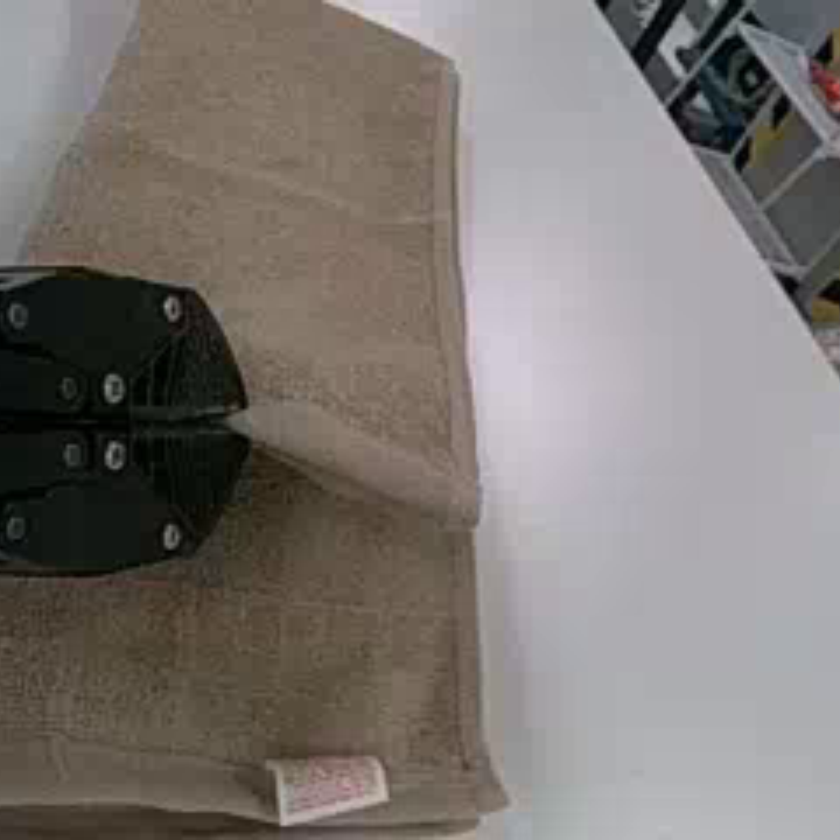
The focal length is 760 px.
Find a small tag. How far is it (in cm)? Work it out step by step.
Pixel: (323, 785)
Edge pixels: (279, 793), (387, 787)
Size in pixels = √((387 − 279)² + (793 − 787)²) = 108 px
True size ≈ 3.2 cm
Depth = focal length × true size / size in pixels = 760 × 3.2 / 108 = 22.5 cm
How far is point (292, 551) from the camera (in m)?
0.250
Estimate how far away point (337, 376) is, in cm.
29.0
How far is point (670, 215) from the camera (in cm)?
58.0
